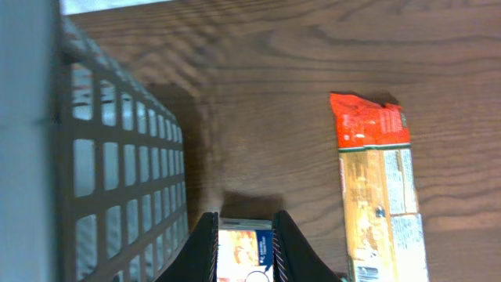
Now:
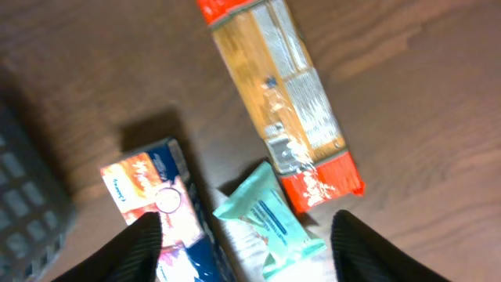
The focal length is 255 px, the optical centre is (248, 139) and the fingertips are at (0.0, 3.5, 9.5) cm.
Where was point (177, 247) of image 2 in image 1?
out of view
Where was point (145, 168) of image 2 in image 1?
[250, 246]
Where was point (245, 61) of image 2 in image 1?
[363, 187]
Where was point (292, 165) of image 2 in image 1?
out of view
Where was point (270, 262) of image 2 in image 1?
out of view
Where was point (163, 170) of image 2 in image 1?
[264, 254]
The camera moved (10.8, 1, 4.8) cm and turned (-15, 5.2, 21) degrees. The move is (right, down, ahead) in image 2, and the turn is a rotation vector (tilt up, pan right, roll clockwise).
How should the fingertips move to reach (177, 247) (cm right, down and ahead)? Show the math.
Same point in image 1: out of view, so can't triangulate
Depth by eye ≈ 27.0 cm
Right of the camera = (x − centre x) × depth ÷ focal length = (177 − 248) × 27.0 ÷ 255 = -7.5 cm
Down from the camera = (y − centre y) × depth ÷ focal length = (247 − 139) × 27.0 ÷ 255 = 11.4 cm
From the fingertips = (right, down, depth) − fingertips = (-7.5, 11.4, 27.0) − (0.0, 3.5, 9.5) = (-7.5, 7.9, 17.5) cm
Between the fingers? no
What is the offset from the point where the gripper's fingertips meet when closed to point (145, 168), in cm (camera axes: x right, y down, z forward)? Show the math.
Same point in image 1: (250, 246)
Lens distortion: small
Without the rotation = (250, 246) rotated by (15, -5.2, -21) degrees = (252, 172)
Parallax in x = 252 − 145 = 107 px
Pixels from centre = 252 − 248 = 4 px
Depth = (focal length × move right − pixels from centre × move ahead) ÷ parallax = (255 × 10.8 − 4 × 4.8) ÷ 107 = (2754 − 19.2) ÷ 107 = 2734.8 ÷ 107 = 25.6 cm
Right of the camera = (x − centre x) × depth ÷ focal length = (145 − 248) × 25.6 ÷ 255 = -10.3 cm
Down from the camera = (y − centre y) × depth ÷ focal length = (168 − 139) × 25.6 ÷ 255 = 2.9 cm
From the fingertips = (right, down, depth) − fingertips = (-10.3, 2.9, 25.6) − (0.0, 3.5, 9.5) = (-10.3, -0.6, 16.1) cm
Between the fingers? no
